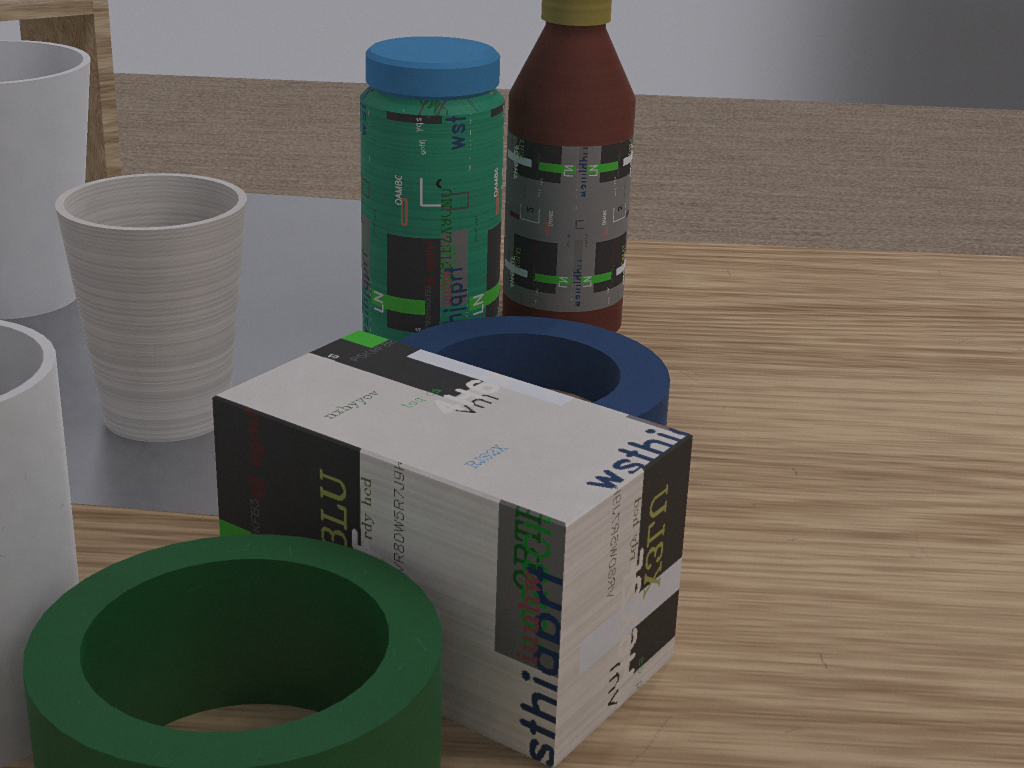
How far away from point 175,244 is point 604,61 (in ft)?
0.686

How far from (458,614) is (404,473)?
0.042m

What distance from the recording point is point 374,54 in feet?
2.000

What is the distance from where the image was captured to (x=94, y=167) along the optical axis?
1696 millimetres

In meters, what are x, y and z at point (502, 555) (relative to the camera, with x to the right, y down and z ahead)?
(-0.002, 0.045, 0.395)

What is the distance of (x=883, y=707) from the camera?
0.440 meters

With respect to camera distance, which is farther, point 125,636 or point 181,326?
point 181,326

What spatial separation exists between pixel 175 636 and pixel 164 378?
17.2cm

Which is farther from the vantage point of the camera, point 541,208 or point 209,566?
point 541,208

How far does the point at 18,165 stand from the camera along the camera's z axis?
654 mm

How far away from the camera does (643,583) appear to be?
427 millimetres

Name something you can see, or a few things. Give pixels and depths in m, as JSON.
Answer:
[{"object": "jar", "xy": [430, 183], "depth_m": 0.613}, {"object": "box", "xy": [477, 521], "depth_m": 0.396}]

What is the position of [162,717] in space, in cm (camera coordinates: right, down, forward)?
(-9.7, 9.3, 42.1)

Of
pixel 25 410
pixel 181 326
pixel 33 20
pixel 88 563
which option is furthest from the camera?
pixel 33 20

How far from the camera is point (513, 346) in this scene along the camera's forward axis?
631 mm

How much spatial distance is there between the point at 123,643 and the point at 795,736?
0.613 ft

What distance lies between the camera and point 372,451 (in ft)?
1.351

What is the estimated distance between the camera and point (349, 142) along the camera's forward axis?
14.525ft
